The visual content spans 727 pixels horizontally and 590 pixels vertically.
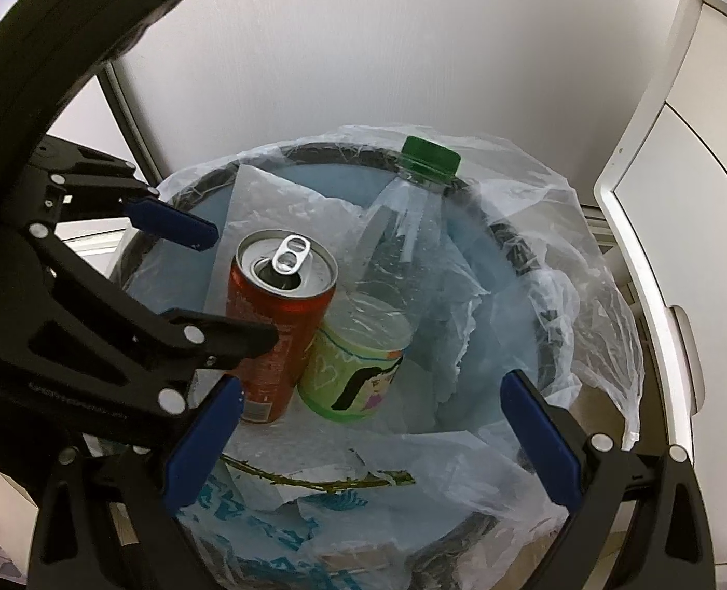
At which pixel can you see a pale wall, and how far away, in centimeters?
(374, 41), 25.4 centimeters

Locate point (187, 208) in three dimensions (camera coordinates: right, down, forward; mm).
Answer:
(-110, -54, 171)

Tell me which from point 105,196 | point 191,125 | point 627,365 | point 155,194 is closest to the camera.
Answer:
point 105,196

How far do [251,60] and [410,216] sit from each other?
276 mm

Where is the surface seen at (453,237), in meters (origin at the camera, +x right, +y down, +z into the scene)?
(0.053, -0.034, 0.181)

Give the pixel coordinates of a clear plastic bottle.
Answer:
(400, 238)

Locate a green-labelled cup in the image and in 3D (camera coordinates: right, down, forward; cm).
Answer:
(353, 368), at (-0.6, 4.5, 19.1)

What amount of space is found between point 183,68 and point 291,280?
1.051 feet

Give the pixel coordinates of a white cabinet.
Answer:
[711, 207]

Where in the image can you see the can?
(280, 321)

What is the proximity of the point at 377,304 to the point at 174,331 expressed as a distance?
5.17 inches

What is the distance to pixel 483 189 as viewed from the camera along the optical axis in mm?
168

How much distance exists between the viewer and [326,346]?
19.1 centimetres

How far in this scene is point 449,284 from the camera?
18.6 centimetres

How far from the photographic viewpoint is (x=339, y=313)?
0.188 m

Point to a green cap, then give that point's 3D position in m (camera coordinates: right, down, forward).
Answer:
(428, 158), at (0.034, -0.071, 0.153)

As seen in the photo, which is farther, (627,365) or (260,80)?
(260,80)

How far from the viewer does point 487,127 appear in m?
0.346

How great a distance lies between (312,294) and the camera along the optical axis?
153 mm

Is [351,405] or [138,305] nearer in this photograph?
[138,305]

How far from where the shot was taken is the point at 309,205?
18.6 cm

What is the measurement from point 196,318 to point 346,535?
112 mm

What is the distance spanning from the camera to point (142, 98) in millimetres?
270
